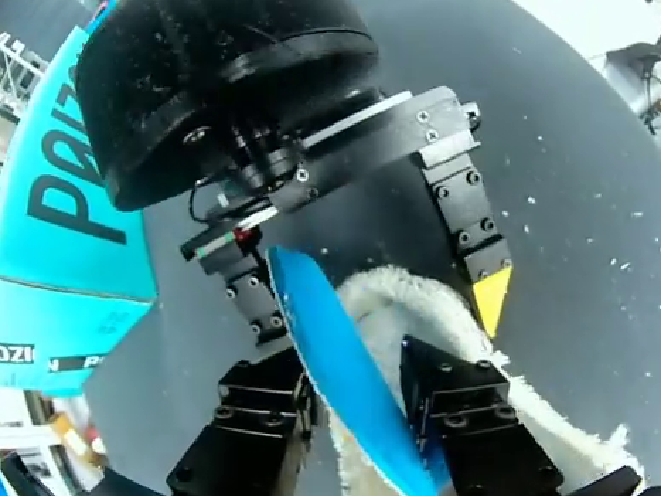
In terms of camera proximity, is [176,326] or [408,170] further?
[176,326]

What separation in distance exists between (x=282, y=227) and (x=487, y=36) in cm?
21.7

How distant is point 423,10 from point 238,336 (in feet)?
0.990

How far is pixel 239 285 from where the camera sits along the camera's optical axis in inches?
4.96

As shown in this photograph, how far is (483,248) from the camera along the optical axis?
0.345 feet

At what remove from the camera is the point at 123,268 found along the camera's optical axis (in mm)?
206

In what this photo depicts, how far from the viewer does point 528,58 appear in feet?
0.501

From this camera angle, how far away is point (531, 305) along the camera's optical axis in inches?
5.21

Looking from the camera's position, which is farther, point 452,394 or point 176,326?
point 176,326

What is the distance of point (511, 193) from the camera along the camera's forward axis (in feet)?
0.479

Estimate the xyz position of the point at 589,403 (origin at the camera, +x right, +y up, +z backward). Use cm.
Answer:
(14.5, -9.4, -10.6)

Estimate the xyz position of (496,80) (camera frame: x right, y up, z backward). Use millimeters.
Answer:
(111, 117, -160)

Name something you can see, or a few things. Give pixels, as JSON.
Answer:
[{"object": "blue insole", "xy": [313, 312]}]

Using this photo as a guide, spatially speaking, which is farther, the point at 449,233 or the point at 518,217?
the point at 518,217

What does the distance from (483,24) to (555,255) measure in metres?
0.193

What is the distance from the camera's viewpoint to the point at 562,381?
0.117 metres

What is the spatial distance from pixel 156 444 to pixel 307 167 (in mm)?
299

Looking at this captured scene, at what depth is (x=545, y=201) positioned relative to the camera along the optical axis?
0.138 meters
